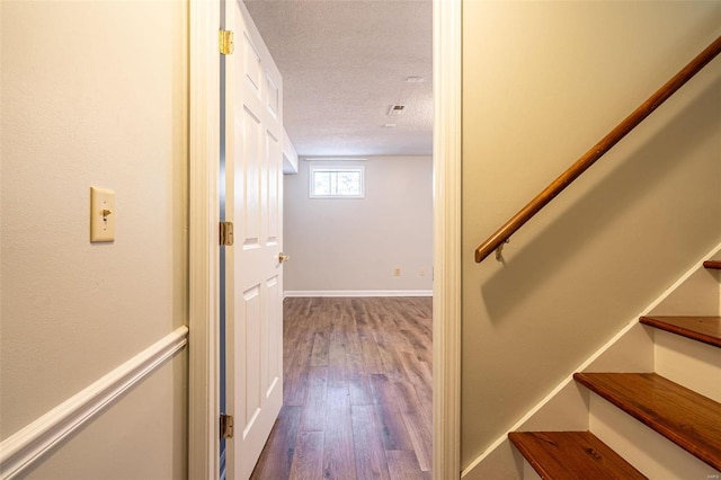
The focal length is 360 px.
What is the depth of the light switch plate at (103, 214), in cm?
77.8
